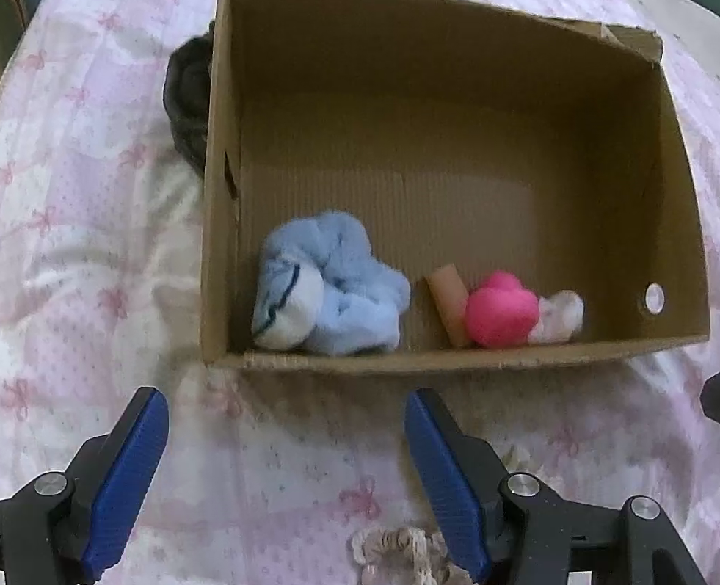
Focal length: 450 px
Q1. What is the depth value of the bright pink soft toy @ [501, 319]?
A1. 24.2 centimetres

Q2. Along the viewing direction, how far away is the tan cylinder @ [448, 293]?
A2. 26.8 centimetres

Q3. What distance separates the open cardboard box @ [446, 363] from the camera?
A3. 18.0 centimetres

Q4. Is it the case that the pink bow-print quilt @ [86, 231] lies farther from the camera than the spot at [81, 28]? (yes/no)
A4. no

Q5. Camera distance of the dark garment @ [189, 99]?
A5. 29.0 centimetres

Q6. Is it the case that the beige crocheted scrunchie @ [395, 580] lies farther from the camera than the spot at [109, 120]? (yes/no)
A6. no

